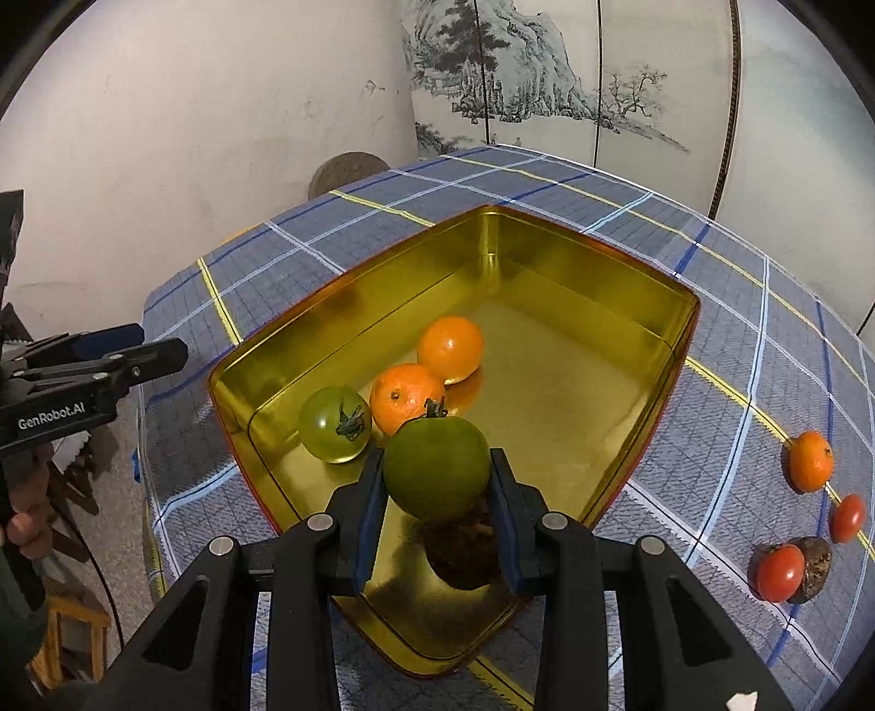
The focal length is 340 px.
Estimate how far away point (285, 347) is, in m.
0.179
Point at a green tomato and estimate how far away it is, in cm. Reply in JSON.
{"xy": [436, 466], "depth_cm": 9.6}
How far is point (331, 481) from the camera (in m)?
0.157
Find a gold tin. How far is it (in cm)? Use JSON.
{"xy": [547, 274], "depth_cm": 23.8}
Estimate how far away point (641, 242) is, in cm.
28.0
